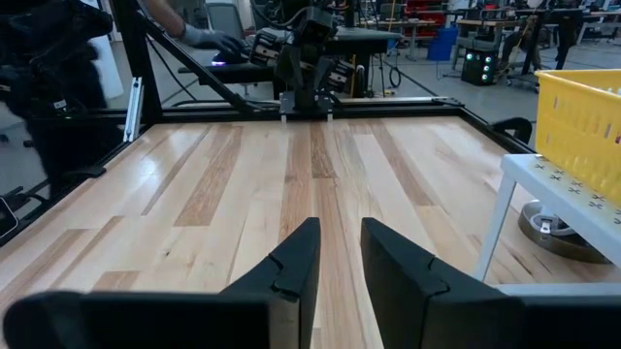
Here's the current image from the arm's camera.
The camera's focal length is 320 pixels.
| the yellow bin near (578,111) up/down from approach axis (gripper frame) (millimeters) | up by 26 |
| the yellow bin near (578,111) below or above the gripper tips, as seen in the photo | above |
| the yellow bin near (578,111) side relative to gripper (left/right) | right |
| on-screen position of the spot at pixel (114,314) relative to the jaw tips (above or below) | below |
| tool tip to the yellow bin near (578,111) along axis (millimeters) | 95 |
